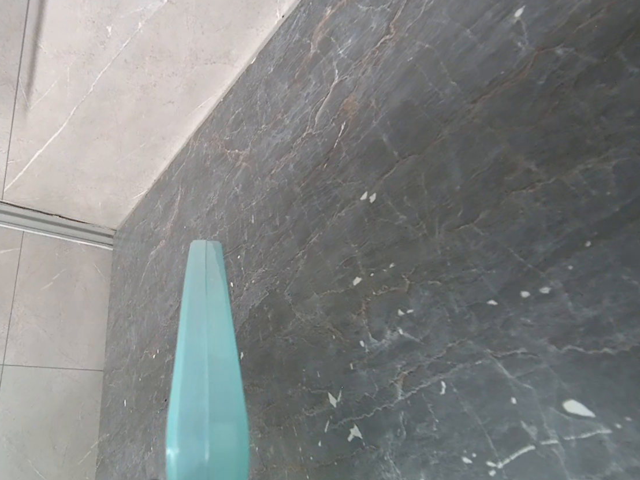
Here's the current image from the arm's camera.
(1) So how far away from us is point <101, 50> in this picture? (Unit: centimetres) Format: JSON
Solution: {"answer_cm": 42.4}
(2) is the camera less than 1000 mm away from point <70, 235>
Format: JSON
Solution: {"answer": true}
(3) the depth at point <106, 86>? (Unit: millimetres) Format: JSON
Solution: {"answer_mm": 466}
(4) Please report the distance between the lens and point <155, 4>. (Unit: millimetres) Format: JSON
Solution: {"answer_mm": 395}
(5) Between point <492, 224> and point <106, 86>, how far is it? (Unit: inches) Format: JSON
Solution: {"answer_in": 18.3}
